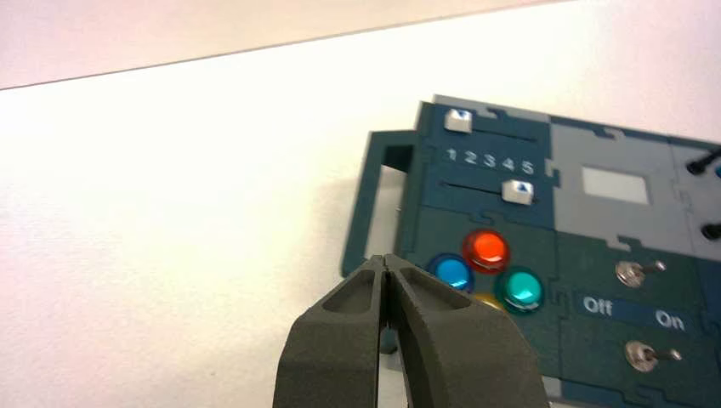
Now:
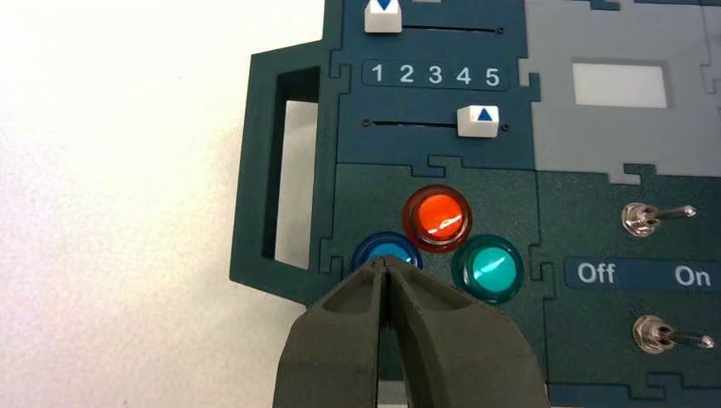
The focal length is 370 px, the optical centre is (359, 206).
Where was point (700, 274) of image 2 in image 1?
[675, 320]
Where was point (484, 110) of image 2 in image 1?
[522, 184]
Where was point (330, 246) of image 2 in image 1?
[412, 257]
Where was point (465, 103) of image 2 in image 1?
[509, 179]
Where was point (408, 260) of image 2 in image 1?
[465, 272]
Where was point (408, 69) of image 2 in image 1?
[472, 155]
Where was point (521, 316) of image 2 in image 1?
[542, 327]
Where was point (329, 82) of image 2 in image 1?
[419, 155]
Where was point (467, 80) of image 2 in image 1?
[511, 167]
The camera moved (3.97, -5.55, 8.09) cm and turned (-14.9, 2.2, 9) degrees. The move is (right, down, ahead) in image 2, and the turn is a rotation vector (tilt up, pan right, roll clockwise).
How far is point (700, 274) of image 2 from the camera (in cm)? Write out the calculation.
Match in image 1: (675, 320)
Lens distortion: small
Without the rotation = (675, 320) rotated by (14.9, -2.2, -9) degrees = (649, 173)
Disparity in y = 173 − 274 = -101 px
Pixels from centre = 173 − 206 = -33 px
Depth = (focal length × move down − pixels from centre × move ahead) ÷ disparity = (370 × (-5.55) − (-33) × 8.09) ÷ (-101) = (-2053.5 − (-266.97)) ÷ (-101) = -1786.53 ÷ (-101) = 17.7 cm
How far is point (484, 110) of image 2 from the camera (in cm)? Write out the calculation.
Match in image 1: (522, 184)
Lens distortion: small
Without the rotation = (522, 184) rotated by (14.9, -2.2, -9) degrees = (501, 59)
Disparity in y = 59 − 110 = -51 px
Pixels from centre = 59 − 206 = -147 px
Depth = (focal length × move down − pixels from centre × move ahead) ÷ disparity = (370 × (-5.55) − (-147) × 8.09) ÷ (-51) = (-2053.5 − (-1189.23)) ÷ (-51) = -864.27 ÷ (-51) = 16.9 cm
